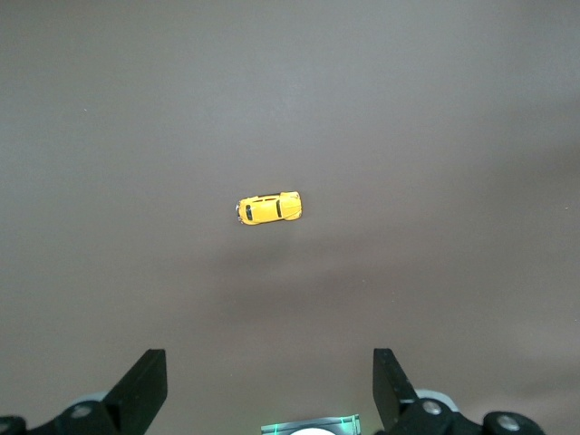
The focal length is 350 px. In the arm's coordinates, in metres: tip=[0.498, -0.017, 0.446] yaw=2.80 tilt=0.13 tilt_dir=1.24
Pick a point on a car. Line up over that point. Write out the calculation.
Car: at (268, 207)
Going straight down, the gripper lands at: (286, 204)
Offset right in the picture ≈ -0.029 m
Offset up in the picture ≈ -0.004 m
Picture right, in the arm's axes = (cos(yaw), sin(yaw)) = (cos(2.80), sin(2.80)) = (-0.942, 0.335)
Picture up, in the arm's axes = (-sin(yaw), cos(yaw)) = (-0.335, -0.942)
Move = offset right × picture right + offset up × picture up = -0.029 × (-0.942, 0.335) + (-0.004) × (-0.335, -0.942) = (0.029, -0.006) m
New position = tip + move = (0.498, -0.017) + (0.029, -0.006) = (0.527, -0.023) m
Length of the move = √(0.029² + (-0.006)²) = 0.030 m
Lined up already (within 0.02 m)? 0.030 ≥ 0.02, so no
